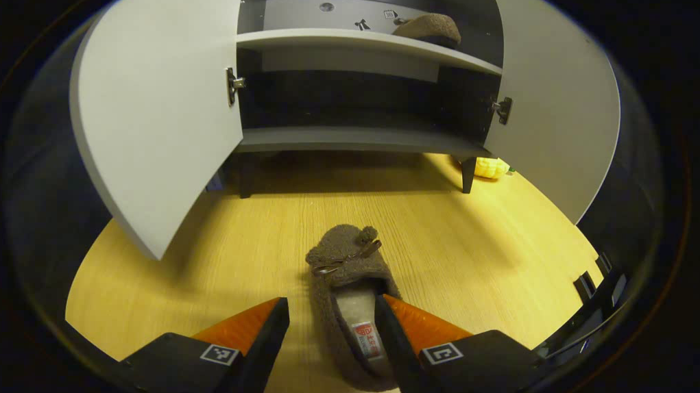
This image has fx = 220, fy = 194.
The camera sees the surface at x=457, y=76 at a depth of 42.0 centimetres.
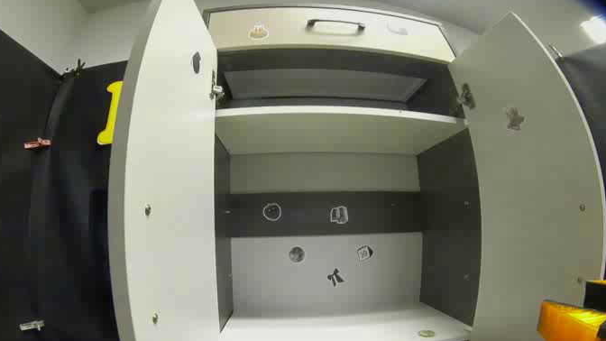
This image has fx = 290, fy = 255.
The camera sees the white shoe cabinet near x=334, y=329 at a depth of 46.6 centimetres.
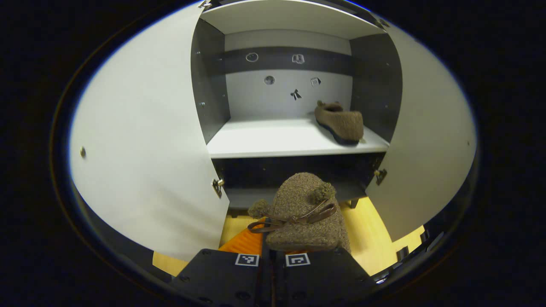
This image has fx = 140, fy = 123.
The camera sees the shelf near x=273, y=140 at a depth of 31.9 centimetres.
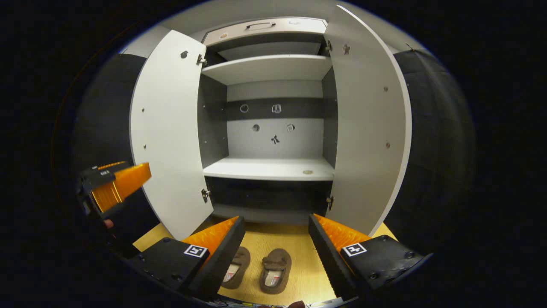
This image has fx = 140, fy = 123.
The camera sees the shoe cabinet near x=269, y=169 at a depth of 51.2 centimetres.
